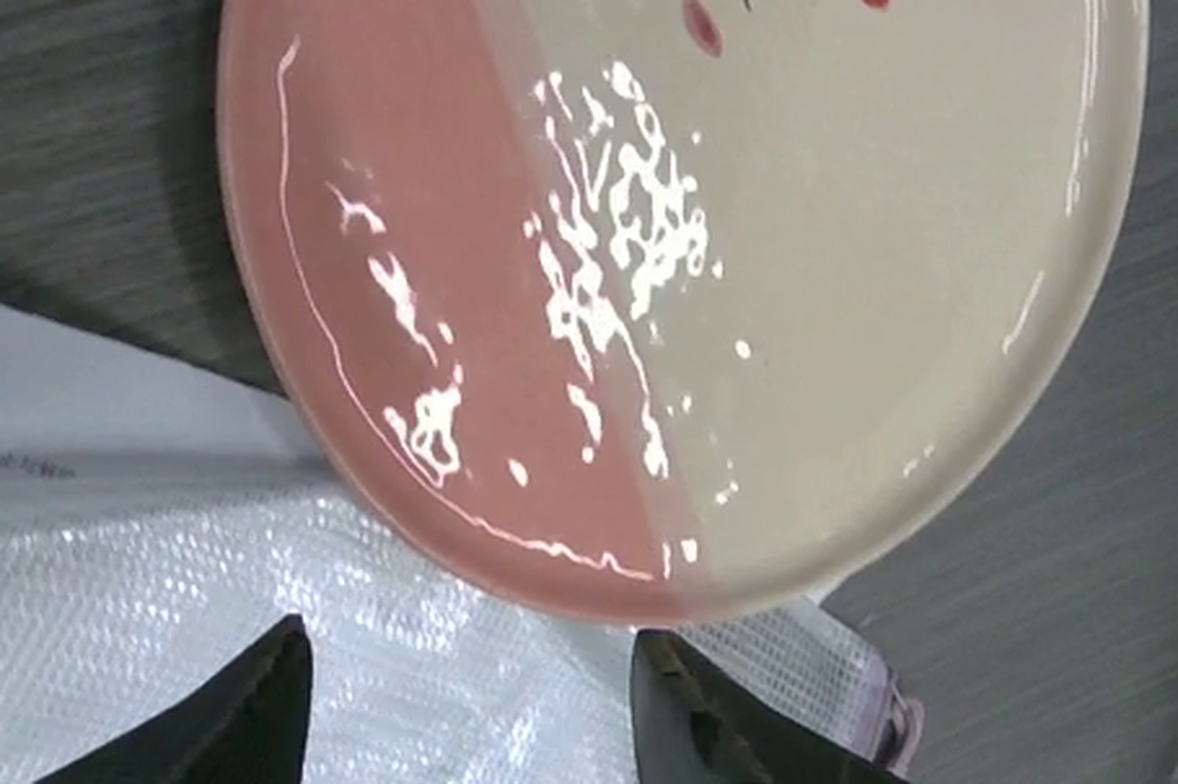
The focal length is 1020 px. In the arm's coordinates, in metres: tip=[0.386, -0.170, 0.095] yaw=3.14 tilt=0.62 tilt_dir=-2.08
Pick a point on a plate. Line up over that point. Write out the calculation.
Plate: pixel (674, 223)
Spot straight below the gripper: (378, 504)
Offset right in the image ≈ 0.069 m
Offset up in the image ≈ 0.053 m
Image right, in the arm's axes = (cos(yaw), sin(yaw)) = (cos(3.14), sin(3.14)) = (-1.000, 0.002)
Image up, in the arm's axes = (-sin(yaw), cos(yaw)) = (-0.002, -1.000)
Move = offset right * image right + offset up * image up = 0.069 * (-1.000, 0.002) + 0.053 * (-0.002, -1.000) = (-0.069, -0.053) m
Target = tip + move = (0.386, -0.170) + (-0.069, -0.053) = (0.317, -0.223) m
Distance to move = sqrt((-0.069)^2 + (-0.053)^2) = 0.087 m
Lined up before the move (within 0.02 m)? 0.087 >= 0.02, so no
